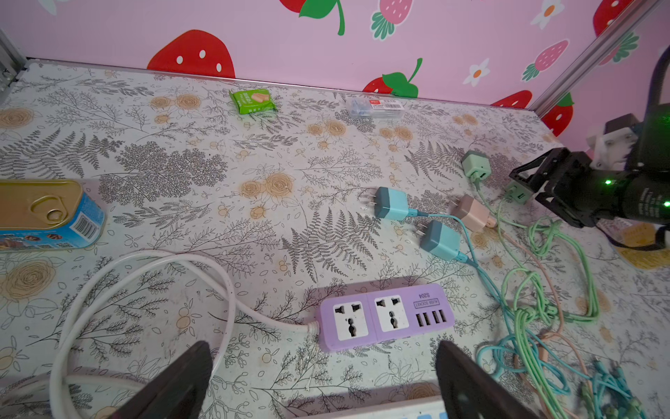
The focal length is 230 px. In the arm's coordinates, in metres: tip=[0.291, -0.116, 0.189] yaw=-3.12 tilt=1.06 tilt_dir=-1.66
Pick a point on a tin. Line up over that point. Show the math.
Tin: pixel (47, 213)
Going straight down, the gripper lands at: (288, 375)
Error right in the image ~ -0.243 m
Error up in the image ~ 0.121 m
Image right, in the arm's axes = (cos(yaw), sin(yaw)) = (cos(-3.12), sin(-3.12)) = (-1.000, -0.022)
Image up, in the arm's axes = (-sin(yaw), cos(yaw)) = (0.022, -1.000)
Move = error right * image right + error up * image up = -0.243 * (-1.000, -0.022) + 0.121 * (0.022, -1.000) = (0.246, -0.116) m
Goal = tip + move = (0.291, -0.116) + (0.246, -0.116) = (0.537, -0.232) m
Length of the move = sqrt(0.246**2 + (-0.116)**2) = 0.272 m
Lined up already (within 0.02 m)? 0.272 >= 0.02, so no
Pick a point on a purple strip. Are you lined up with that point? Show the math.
Purple strip: pixel (386, 313)
Going straight down, the gripper lands at: (288, 375)
Error right in the image ~ 0.102 m
Error up in the image ~ 0.053 m
Image right, in the arm's axes = (cos(yaw), sin(yaw)) = (cos(-3.12), sin(-3.12)) = (-1.000, -0.022)
Image up, in the arm's axes = (-sin(yaw), cos(yaw)) = (0.022, -1.000)
Move = error right * image right + error up * image up = 0.102 * (-1.000, -0.022) + 0.053 * (0.022, -1.000) = (-0.101, -0.055) m
Goal = tip + move = (0.291, -0.116) + (-0.101, -0.055) = (0.190, -0.171) m
Length of the move = sqrt((-0.101)**2 + (-0.055)**2) = 0.115 m
Lined up (within 0.02 m)? 0.115 >= 0.02, so no
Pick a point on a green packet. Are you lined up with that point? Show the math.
Green packet: pixel (252, 100)
Going straight down, the gripper lands at: (288, 375)
Error right in the image ~ -0.097 m
Error up in the image ~ 0.384 m
Image right, in the arm's axes = (cos(yaw), sin(yaw)) = (cos(-3.12), sin(-3.12)) = (-1.000, -0.022)
Image up, in the arm's axes = (-sin(yaw), cos(yaw)) = (0.022, -1.000)
Move = error right * image right + error up * image up = -0.097 * (-1.000, -0.022) + 0.384 * (0.022, -1.000) = (0.105, -0.382) m
Goal = tip + move = (0.291, -0.116) + (0.105, -0.382) = (0.396, -0.498) m
Length of the move = sqrt(0.105**2 + (-0.382)**2) = 0.396 m
Lined up (within 0.02 m)? 0.396 >= 0.02, so no
